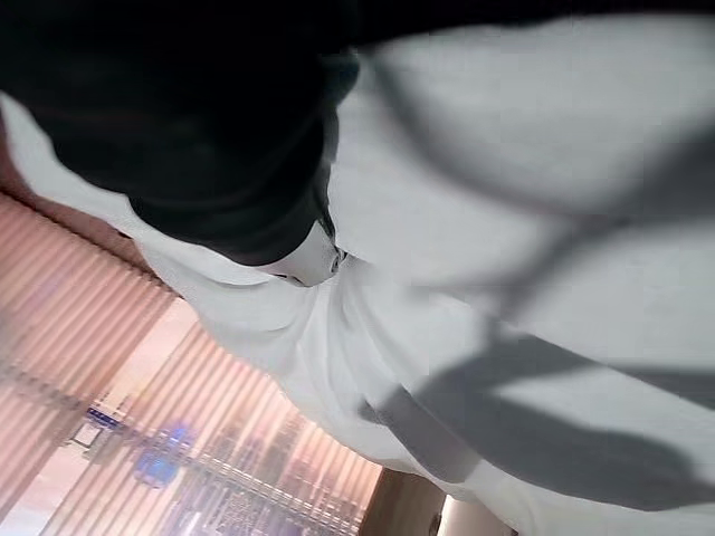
<question>Camera-to-spot at [36, 283] range?
Options: 94.0 centimeters | 48.7 centimeters</question>
<answer>94.0 centimeters</answer>
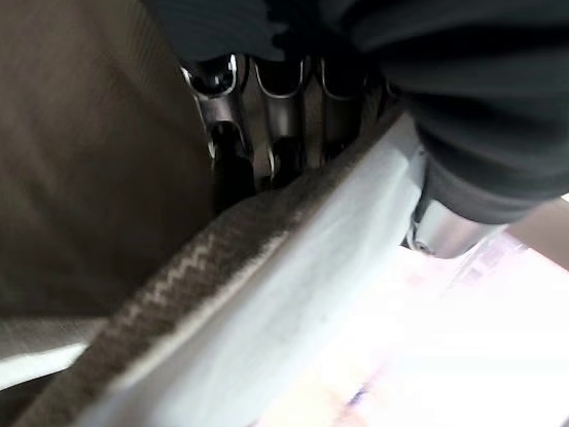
<question>Camera-to-spot at [274, 10] range?
Options: 7.4 centimeters | 3.8 centimeters</question>
<answer>7.4 centimeters</answer>
